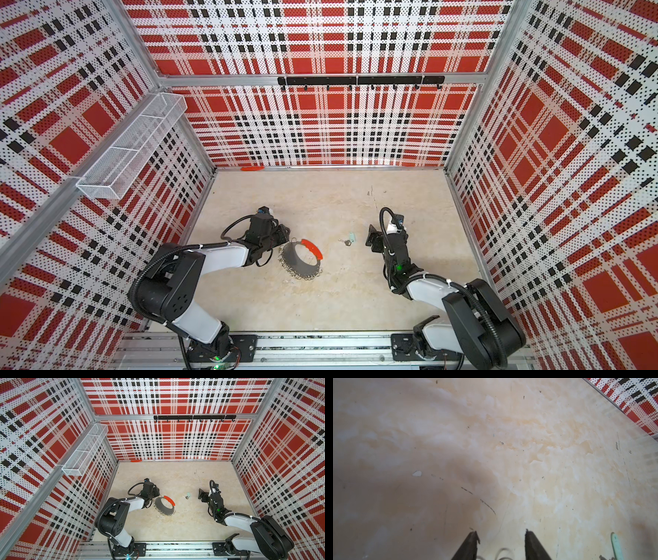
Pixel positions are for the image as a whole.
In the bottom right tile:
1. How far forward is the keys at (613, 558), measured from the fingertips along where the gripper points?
62 mm.
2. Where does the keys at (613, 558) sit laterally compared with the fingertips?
193 mm to the right, approximately.
